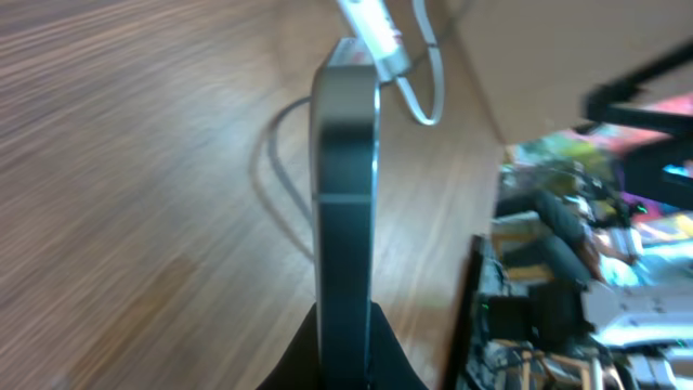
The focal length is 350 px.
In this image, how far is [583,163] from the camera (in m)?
2.226

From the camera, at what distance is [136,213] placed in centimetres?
20.9

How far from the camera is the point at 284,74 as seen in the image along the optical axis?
32.6cm

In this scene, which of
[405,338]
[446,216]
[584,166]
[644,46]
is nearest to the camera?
[405,338]

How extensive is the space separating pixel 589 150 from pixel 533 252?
1078 mm

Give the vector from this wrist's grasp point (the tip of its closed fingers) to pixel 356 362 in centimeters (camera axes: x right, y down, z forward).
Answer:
(0.3, -0.3, -3.1)

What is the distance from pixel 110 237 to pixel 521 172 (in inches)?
100.38

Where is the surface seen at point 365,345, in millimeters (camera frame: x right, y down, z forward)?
(3, 27, 64)

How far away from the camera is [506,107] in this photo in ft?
2.757

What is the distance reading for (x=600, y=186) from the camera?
6.670ft

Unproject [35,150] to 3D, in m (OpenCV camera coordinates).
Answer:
(-0.160, -0.023, 0.178)

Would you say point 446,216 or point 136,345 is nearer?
point 136,345

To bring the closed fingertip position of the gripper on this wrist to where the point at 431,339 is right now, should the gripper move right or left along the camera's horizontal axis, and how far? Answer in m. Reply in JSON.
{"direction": "right", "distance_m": 0.108}

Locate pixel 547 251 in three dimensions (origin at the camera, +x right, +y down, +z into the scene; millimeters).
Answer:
(872, 244, 1519)

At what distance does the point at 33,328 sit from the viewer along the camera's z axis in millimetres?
165

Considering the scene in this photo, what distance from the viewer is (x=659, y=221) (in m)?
2.184

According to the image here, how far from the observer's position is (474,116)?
29.32 inches

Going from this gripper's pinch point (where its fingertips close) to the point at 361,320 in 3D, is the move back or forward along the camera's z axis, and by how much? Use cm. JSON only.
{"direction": "back", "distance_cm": 3.3}

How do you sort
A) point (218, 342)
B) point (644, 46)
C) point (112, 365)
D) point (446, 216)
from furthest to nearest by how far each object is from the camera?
1. point (644, 46)
2. point (446, 216)
3. point (218, 342)
4. point (112, 365)

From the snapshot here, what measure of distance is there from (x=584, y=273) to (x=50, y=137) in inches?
71.10

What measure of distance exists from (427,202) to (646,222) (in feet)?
8.179

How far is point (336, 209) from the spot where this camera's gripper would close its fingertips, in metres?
0.052

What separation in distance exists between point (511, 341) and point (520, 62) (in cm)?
59.0

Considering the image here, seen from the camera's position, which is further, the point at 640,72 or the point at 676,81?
the point at 676,81

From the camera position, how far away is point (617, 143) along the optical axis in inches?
82.39

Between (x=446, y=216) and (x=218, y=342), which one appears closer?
(x=218, y=342)

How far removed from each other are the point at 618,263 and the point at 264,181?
1.918 meters
